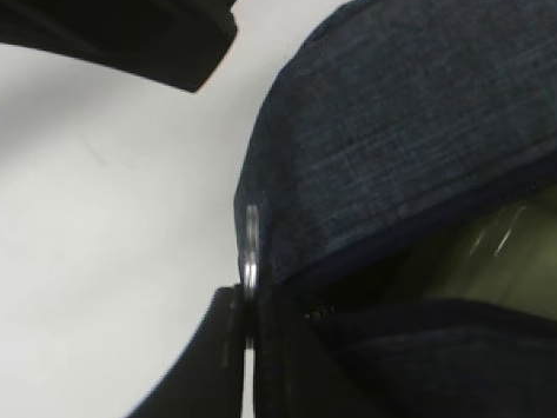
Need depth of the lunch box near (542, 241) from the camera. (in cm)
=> 18.9 cm
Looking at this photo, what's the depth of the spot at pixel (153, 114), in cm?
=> 37.3 cm
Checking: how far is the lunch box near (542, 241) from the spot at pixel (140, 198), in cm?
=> 22.0 cm
